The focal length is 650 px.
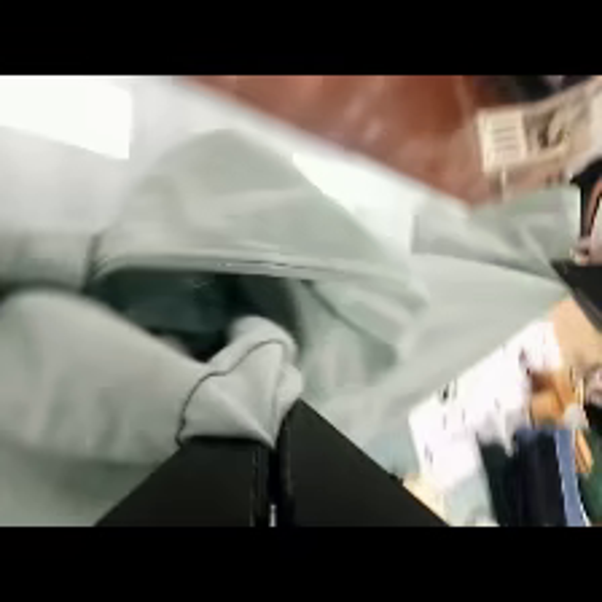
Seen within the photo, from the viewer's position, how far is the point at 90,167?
1.834ft

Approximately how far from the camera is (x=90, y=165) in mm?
560
